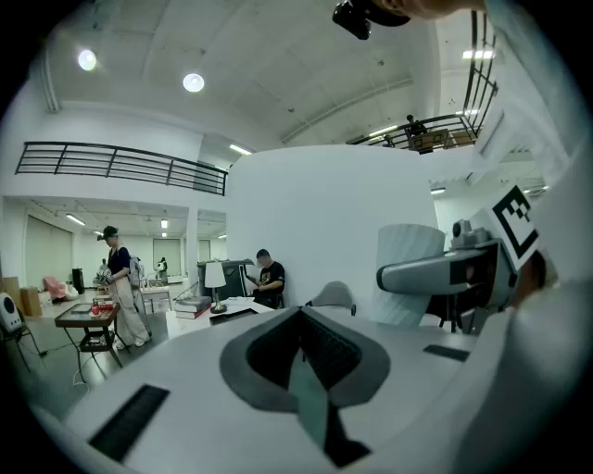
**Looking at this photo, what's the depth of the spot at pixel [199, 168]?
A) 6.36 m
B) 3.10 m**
B

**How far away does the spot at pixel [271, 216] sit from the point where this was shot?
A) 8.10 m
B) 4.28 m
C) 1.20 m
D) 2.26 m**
D

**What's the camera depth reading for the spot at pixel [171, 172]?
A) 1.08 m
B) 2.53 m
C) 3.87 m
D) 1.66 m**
B

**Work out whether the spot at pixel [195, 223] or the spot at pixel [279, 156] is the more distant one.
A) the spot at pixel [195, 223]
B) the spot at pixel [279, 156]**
A

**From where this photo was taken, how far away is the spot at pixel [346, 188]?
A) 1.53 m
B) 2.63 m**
A

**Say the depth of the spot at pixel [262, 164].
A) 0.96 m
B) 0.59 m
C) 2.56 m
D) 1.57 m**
C

